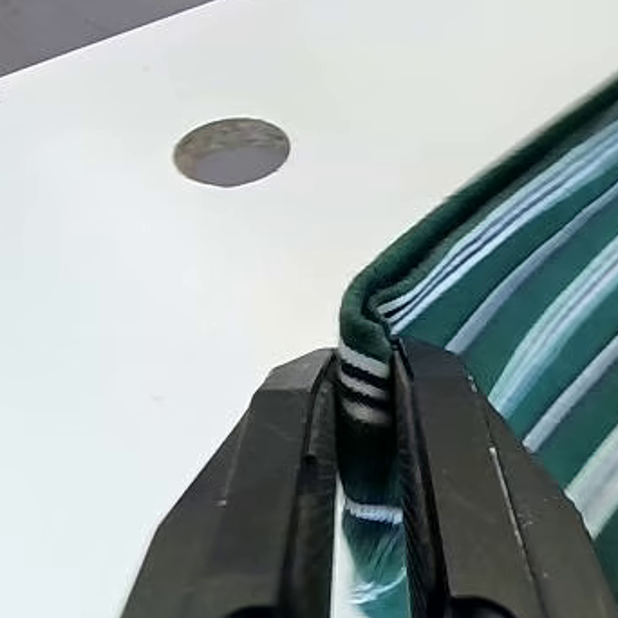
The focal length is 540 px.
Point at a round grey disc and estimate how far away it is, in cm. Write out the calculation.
Position in the image: (234, 149)
Edge pixels: (174, 152), (290, 152)
Size in the image = 290 - 174 = 116 px
Physical size ≈ 6.2 cm
Depth = focal length × physical size / size in the image = 540 × 6.2 / 116 = 28.9 cm
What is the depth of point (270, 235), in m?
0.25
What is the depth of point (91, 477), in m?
0.18
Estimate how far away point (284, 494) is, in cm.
6.1
